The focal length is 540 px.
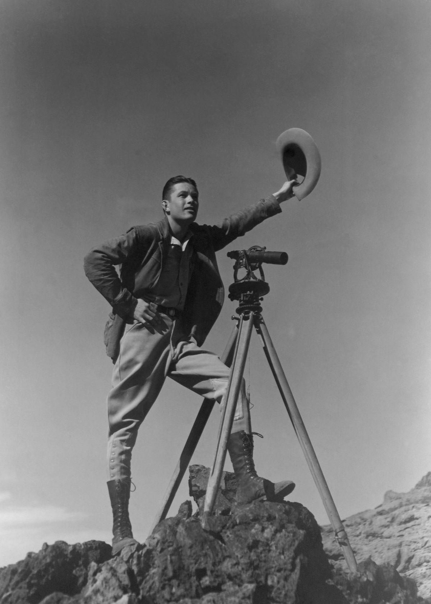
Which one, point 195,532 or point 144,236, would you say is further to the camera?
point 144,236

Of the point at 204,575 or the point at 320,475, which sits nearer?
the point at 204,575

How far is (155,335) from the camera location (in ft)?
16.2

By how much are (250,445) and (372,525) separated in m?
1.88

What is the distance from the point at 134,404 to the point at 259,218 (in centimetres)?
222

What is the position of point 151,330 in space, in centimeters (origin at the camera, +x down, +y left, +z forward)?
(26, 59, 493)

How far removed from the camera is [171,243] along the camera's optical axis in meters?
5.14

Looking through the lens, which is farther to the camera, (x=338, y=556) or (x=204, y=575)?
(x=338, y=556)

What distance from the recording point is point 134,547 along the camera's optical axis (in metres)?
3.78

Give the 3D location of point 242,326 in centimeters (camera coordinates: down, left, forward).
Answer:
(23, -25, 493)

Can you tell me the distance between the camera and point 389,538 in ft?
16.4

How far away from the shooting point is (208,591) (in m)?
3.47

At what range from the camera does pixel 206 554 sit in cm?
359

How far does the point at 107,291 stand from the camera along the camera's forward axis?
481 centimetres

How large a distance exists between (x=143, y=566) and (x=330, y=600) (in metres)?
1.28

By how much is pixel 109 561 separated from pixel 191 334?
209cm

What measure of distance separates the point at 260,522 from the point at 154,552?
30.3 inches

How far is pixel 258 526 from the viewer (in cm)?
379

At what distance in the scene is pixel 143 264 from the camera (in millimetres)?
5016

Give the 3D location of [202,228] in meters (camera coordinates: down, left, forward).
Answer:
(-0.73, 0.13, 5.32)

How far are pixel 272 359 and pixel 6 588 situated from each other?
2.74 metres
